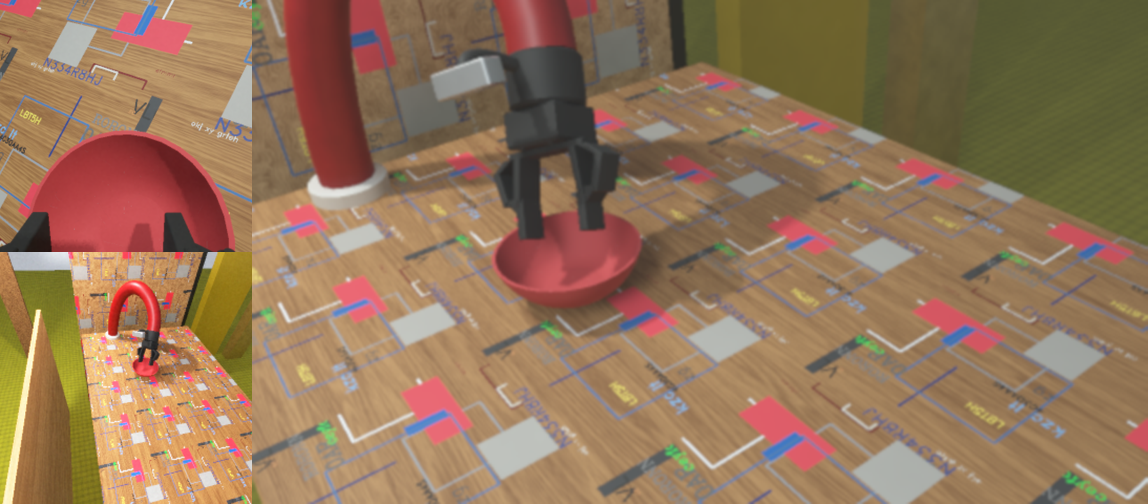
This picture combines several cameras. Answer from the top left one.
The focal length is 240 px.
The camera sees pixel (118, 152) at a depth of 18.4 cm.
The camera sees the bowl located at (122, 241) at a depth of 18.3 cm.
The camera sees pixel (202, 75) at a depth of 21.2 cm.
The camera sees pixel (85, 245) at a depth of 18.7 cm.
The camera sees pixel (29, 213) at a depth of 17.1 cm.
